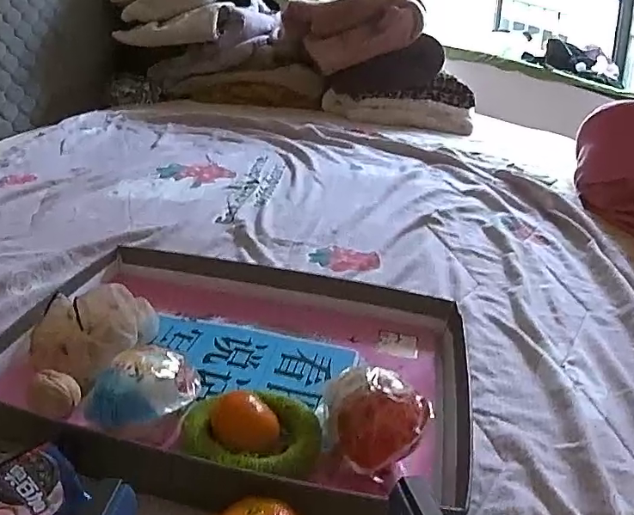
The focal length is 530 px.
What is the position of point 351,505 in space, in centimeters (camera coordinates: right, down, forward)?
(1.8, 11.4, 22.5)

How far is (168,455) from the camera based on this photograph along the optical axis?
23.3 cm

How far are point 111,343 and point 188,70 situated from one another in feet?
3.968

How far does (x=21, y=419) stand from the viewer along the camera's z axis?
0.817 feet

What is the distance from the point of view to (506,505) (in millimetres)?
260

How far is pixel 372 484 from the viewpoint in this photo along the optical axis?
0.259 meters

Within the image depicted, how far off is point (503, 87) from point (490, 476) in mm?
2850

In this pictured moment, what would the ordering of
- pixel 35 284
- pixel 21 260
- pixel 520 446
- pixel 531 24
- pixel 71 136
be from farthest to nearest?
pixel 531 24, pixel 71 136, pixel 21 260, pixel 35 284, pixel 520 446

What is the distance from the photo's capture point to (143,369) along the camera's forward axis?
0.264 metres

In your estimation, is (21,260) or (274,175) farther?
(274,175)

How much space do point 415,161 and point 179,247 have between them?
1.630 feet

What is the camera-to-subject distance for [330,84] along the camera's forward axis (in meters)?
1.332

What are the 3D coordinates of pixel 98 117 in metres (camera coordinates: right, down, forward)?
(-0.457, -0.317, 1.046)

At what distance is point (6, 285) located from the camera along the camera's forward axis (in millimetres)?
417

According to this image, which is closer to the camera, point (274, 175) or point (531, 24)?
point (274, 175)

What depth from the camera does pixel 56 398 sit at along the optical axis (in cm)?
27.2

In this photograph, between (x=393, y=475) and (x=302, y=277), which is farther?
(x=302, y=277)

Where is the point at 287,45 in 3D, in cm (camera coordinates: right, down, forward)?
(-6.8, -58.9, 137.5)

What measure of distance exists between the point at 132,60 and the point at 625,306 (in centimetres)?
138.5

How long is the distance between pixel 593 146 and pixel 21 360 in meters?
0.940

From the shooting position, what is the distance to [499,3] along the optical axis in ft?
10.220

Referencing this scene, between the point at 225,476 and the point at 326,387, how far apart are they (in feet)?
0.253

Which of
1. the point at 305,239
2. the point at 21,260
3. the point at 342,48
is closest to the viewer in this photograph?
the point at 21,260
